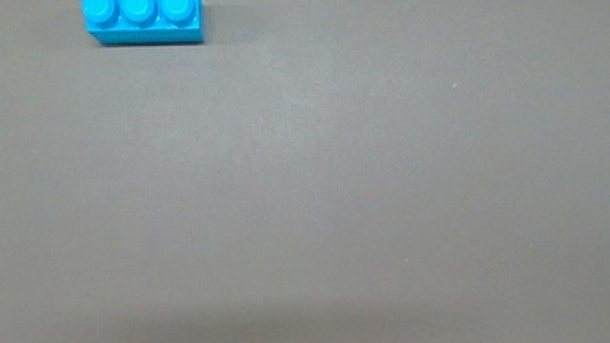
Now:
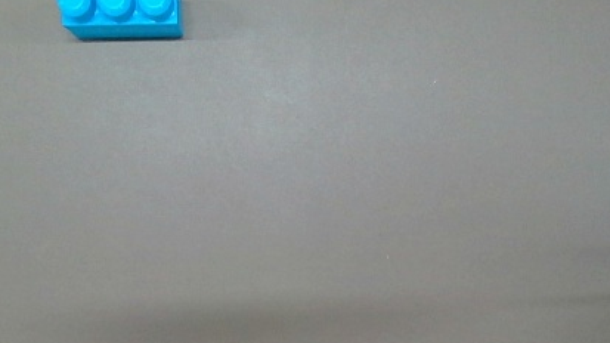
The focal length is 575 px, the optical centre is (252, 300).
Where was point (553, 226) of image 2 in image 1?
[573, 230]
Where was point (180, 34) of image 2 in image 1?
[202, 39]
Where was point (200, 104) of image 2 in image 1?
[220, 108]
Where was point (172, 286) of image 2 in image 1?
[191, 288]
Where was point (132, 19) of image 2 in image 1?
[154, 25]
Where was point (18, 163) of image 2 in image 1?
[41, 166]
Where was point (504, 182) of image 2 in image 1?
[524, 185]
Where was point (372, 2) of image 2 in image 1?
[393, 6]
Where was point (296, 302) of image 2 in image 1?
[315, 305]
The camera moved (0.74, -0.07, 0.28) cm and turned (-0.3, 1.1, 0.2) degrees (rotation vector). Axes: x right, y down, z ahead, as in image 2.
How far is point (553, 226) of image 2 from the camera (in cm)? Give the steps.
In image 1: (573, 230)
Lens distortion: small
With the camera's turn undone = (573, 230) rotated by (0.3, -1.1, -0.2) degrees = (559, 227)
Disparity in x = 559 − 553 = 6 px, too small to triangulate
Depth by eye ≈ 53.3 cm
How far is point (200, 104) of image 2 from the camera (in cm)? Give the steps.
In image 1: (220, 108)
Lens distortion: small
With the camera's turn undone = (220, 108) rotated by (0.3, -1.1, -0.2) degrees = (208, 105)
Disparity in x = 208 − 200 = 8 px, too small to triangulate
Depth by eye ≈ 50.9 cm
